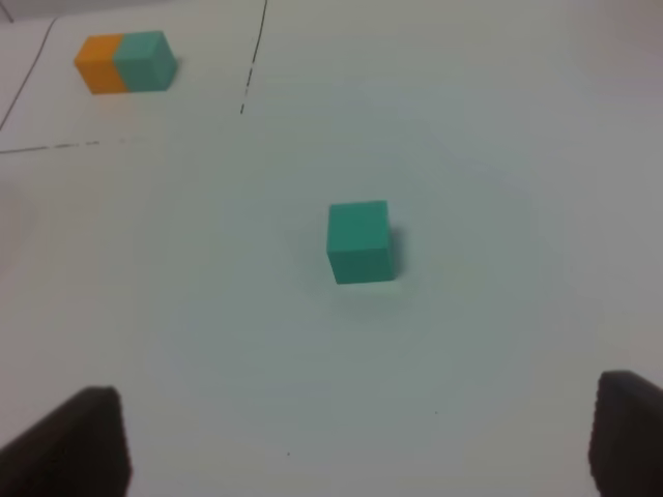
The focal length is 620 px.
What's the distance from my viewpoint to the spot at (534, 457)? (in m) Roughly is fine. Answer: That's 0.34 meters.
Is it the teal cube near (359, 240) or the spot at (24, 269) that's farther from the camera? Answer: The spot at (24, 269) sits farther back.
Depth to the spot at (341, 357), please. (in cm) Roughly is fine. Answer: It's 39 centimeters away.
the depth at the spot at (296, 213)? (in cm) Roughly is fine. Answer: It's about 48 centimeters away.
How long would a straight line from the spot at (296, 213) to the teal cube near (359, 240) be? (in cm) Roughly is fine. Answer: 9 centimeters
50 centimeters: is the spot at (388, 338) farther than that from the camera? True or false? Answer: False
